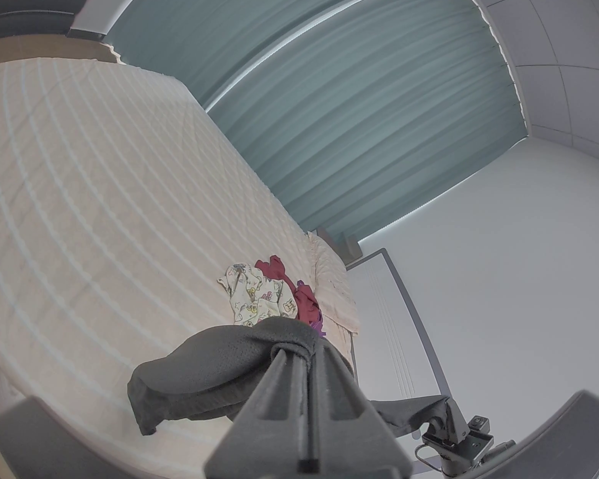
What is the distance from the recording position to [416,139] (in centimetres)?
140.3

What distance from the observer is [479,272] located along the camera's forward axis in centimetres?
89.3

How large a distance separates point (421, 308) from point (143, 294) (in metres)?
1.27

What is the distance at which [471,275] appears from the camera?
918 millimetres

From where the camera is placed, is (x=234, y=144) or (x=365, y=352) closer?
(x=365, y=352)

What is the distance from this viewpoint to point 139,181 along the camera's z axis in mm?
503

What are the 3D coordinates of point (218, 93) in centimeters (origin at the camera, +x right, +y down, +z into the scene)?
(-63.6, -113.5, 127.4)

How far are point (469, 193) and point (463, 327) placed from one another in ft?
4.03

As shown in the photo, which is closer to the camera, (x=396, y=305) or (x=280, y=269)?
(x=280, y=269)

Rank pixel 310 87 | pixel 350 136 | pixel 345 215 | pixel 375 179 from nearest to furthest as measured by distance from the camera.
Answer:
pixel 310 87
pixel 350 136
pixel 375 179
pixel 345 215

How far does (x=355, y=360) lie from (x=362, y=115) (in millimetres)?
1703

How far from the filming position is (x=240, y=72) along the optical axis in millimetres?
1190

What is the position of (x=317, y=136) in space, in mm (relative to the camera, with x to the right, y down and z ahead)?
(139, -812, 1454)

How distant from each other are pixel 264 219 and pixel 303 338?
1035 mm

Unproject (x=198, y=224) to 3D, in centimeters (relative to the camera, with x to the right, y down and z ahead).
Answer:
(-35.2, -5.1, 65.1)

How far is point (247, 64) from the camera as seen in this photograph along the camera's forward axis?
3.800 ft

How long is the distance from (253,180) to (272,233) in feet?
1.37

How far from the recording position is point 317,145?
1492mm

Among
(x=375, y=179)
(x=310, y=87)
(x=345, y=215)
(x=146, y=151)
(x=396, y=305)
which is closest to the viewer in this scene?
(x=146, y=151)

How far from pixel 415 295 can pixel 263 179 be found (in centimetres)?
145.8

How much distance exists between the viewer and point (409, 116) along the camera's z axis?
1.31 m

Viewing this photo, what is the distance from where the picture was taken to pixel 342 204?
1.76 meters

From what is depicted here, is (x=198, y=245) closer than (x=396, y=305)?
Yes
